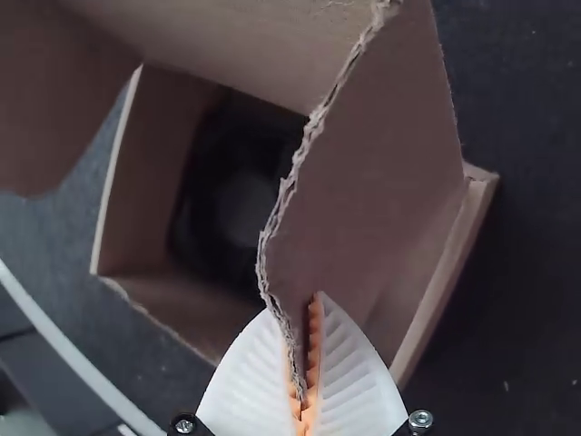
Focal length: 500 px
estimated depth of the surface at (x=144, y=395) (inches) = 15.0
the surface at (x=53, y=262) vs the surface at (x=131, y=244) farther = surface at (x=53, y=262)
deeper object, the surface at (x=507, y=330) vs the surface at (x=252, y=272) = surface at (x=252, y=272)
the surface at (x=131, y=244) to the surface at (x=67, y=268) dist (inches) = 6.9
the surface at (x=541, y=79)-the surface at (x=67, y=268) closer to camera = surface at (x=541, y=79)
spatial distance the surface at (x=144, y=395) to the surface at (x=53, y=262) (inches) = 6.1
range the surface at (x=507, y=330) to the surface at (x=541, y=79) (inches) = 5.4
